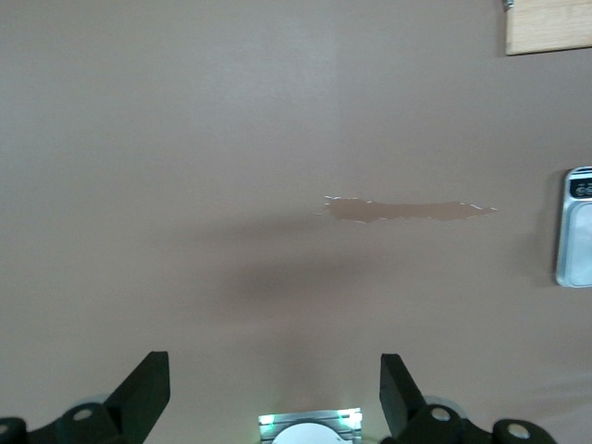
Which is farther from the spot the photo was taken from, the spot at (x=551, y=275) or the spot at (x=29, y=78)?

spot at (x=551, y=275)

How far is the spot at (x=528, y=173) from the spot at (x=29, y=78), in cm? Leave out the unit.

77.9

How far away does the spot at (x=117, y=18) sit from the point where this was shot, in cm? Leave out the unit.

50.6

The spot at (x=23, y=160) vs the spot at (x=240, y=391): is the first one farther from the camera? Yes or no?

no

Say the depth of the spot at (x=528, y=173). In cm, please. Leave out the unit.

57.2

